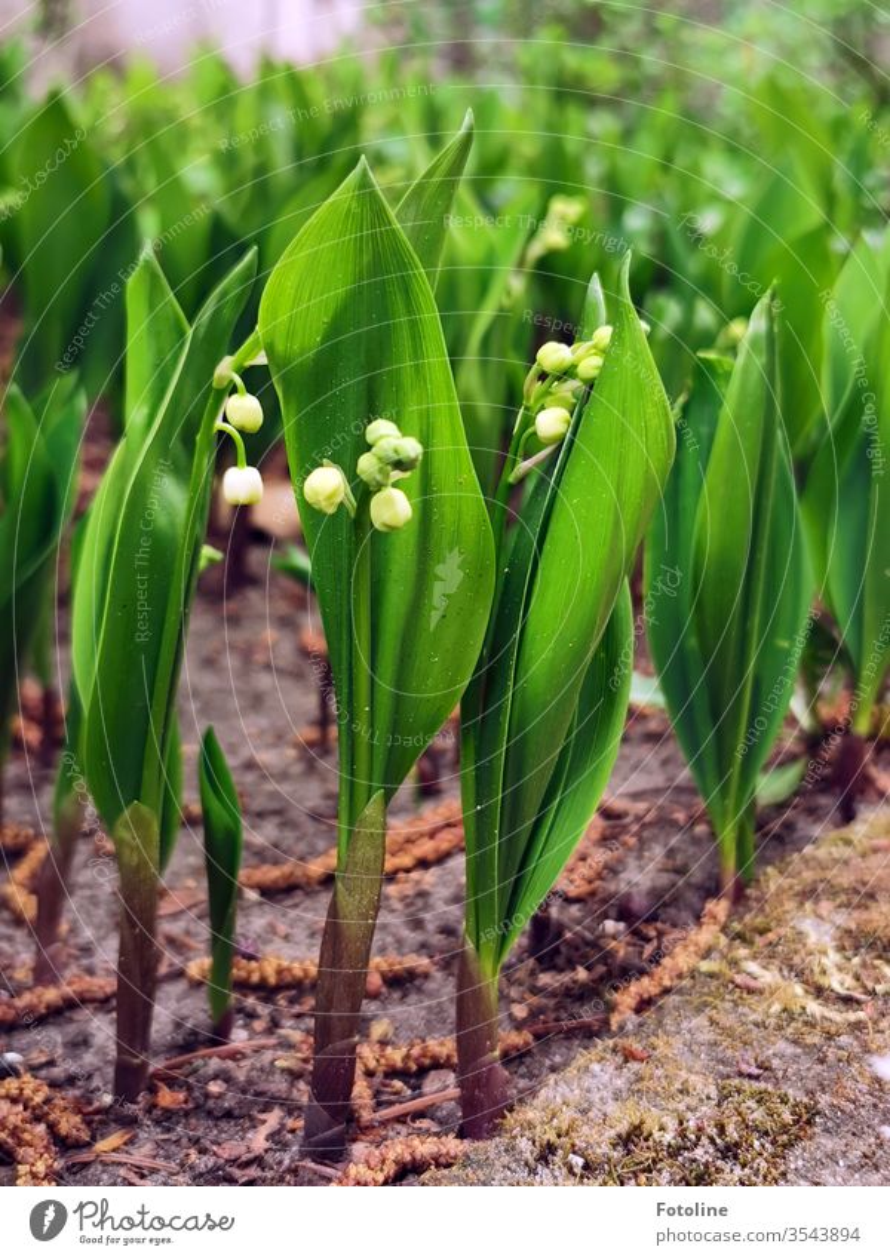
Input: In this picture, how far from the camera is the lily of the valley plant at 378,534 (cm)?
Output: 40.2 centimetres
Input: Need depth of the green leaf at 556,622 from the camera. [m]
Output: 0.404 metres
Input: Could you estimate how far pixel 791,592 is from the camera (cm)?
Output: 48.5 centimetres
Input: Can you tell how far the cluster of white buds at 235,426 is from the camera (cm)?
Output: 39.6 centimetres
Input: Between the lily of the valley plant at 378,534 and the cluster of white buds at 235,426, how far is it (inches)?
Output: 1.4 inches
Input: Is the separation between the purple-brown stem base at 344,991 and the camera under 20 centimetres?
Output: Nope
